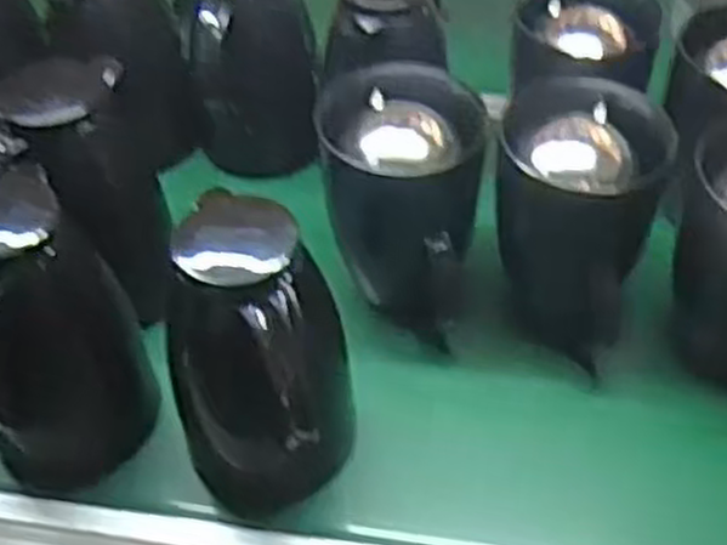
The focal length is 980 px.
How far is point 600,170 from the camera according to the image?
737mm

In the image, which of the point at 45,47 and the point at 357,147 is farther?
the point at 45,47

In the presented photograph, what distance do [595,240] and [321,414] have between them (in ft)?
0.80

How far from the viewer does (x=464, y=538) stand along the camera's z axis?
0.85m

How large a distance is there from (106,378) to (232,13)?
1.109 ft

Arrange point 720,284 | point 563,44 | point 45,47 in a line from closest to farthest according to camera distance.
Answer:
1. point 720,284
2. point 563,44
3. point 45,47

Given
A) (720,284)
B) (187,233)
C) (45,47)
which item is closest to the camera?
(187,233)

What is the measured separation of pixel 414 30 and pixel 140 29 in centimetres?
27.5

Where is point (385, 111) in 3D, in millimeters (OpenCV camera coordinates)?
(18, -130, 783)

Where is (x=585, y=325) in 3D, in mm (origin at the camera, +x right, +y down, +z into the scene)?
(175, 42, 763)

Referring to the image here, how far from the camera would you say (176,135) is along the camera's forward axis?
0.99m

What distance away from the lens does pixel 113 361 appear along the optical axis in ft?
2.35

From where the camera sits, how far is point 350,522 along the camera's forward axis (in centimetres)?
83.8

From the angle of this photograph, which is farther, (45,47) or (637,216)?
(45,47)

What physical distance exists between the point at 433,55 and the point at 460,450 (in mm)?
342

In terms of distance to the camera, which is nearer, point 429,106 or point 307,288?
point 307,288

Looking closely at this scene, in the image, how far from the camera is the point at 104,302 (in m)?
0.70

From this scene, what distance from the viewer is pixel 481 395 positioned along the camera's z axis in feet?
2.75

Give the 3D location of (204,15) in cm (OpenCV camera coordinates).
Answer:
(-13.5, -21.8, 83.4)

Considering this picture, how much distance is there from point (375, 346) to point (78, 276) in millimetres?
257

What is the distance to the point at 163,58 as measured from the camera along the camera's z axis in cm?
94.5

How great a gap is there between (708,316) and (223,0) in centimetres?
48.2

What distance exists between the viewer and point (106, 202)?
768 mm
